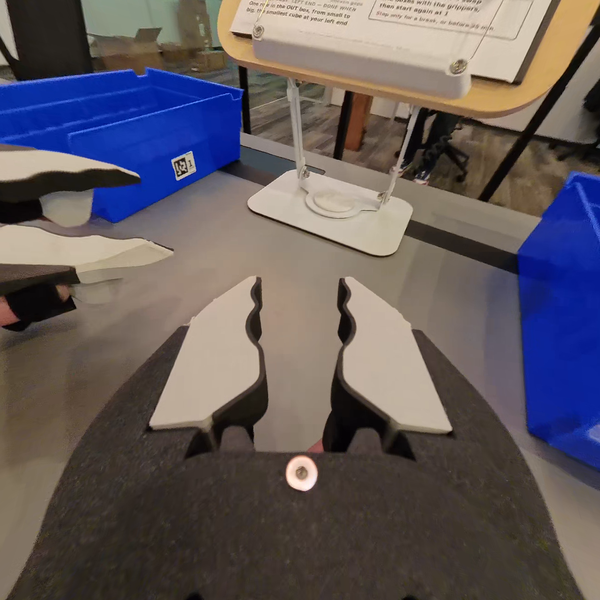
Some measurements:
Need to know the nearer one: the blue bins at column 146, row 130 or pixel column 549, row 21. Pixel column 549, row 21
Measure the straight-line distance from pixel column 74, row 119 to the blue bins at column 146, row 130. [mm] 204 millimetres
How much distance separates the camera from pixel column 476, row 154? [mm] 2720 millimetres
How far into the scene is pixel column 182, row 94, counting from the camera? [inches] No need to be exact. 18 inches
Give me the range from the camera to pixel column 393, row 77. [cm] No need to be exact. 23 centimetres
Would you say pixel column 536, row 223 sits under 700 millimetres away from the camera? Yes
